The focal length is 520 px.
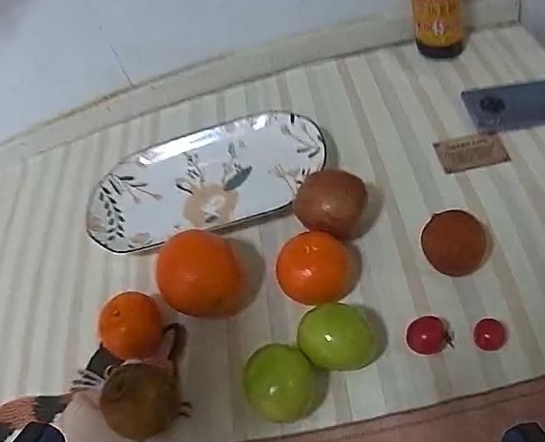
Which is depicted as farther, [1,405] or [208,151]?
[208,151]

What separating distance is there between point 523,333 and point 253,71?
0.487m

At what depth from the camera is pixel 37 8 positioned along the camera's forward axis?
1.905 ft

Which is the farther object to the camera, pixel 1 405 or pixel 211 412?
pixel 1 405

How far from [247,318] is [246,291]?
2.9 cm

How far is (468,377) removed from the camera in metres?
0.377

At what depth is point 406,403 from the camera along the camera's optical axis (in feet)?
1.243

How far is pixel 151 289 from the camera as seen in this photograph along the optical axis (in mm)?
520

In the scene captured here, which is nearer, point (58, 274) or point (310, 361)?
point (310, 361)

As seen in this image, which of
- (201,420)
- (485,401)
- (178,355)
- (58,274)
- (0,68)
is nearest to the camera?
(485,401)

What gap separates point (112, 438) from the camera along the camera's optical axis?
424 millimetres

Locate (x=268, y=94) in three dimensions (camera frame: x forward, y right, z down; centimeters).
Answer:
(67.3, -0.5, -16.8)

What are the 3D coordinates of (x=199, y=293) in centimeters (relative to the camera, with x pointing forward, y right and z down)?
(44.5, -6.3, 6.2)

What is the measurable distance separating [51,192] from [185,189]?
0.226 meters

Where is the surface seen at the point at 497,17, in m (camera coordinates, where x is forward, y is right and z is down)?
(0.651, 0.315, -0.298)

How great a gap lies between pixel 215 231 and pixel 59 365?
21.7 centimetres

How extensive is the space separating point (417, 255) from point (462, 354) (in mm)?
106

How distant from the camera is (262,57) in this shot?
2.232 feet

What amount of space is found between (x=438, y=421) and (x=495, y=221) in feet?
0.664

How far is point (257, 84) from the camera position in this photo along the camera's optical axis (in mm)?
693

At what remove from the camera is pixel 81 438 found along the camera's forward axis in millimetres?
431

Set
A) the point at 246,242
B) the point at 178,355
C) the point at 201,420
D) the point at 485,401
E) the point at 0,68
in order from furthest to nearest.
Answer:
the point at 0,68 > the point at 246,242 > the point at 178,355 > the point at 201,420 > the point at 485,401

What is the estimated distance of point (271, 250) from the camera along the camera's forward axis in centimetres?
50.9
